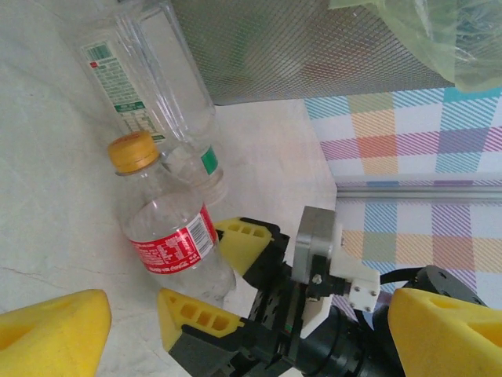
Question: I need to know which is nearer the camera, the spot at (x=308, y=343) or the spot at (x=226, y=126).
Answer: spot at (x=308, y=343)

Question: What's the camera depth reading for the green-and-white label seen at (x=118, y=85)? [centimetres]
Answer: 19.5

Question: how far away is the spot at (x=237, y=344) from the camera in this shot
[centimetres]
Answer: 18.8

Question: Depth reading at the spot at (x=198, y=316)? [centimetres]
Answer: 20.1

